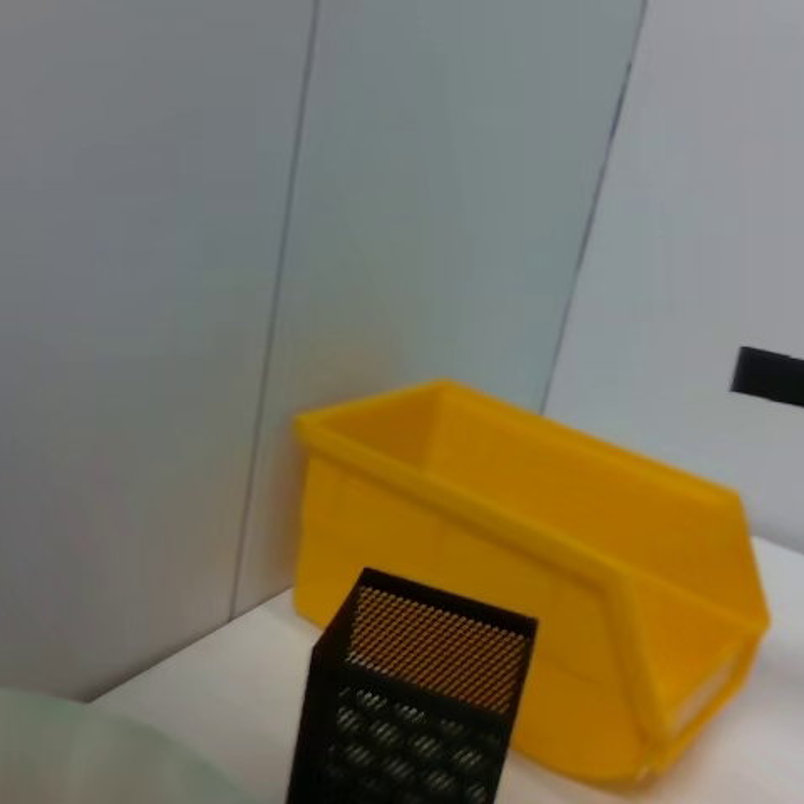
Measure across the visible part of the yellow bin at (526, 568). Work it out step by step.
Physical span: about 24.1 cm
Edges: (300, 498), (748, 671)
Span in pixels = sqrt((748 - 300)^2 + (671 - 498)^2) = 480 px
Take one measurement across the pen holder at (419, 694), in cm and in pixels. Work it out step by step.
Physical span: about 6.9 cm
Edges: (307, 680), (511, 731)
Span in pixels = sqrt((511 - 307)^2 + (731 - 680)^2) = 210 px
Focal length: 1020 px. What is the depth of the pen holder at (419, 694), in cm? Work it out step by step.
Distance from the camera = focal length * physical span / span in pixels = 1020 * 6.9 / 210 = 33.5 cm
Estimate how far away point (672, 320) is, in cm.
77.8
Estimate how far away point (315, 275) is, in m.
0.510
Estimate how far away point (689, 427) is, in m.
0.788
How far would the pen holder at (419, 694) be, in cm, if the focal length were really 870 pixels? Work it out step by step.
Distance from the camera = focal length * physical span / span in pixels = 870 * 6.9 / 210 = 28.6 cm
